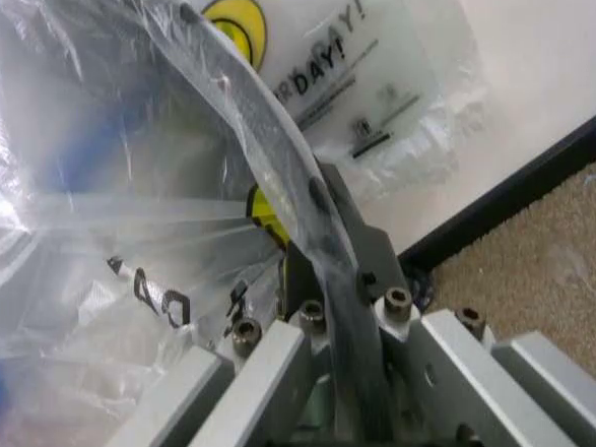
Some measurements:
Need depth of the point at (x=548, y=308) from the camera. It's roughly 37.6 cm from the lens.
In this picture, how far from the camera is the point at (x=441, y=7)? Its depth is about 23.4 cm.
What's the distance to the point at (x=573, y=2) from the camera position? I'd say 31.7 cm.
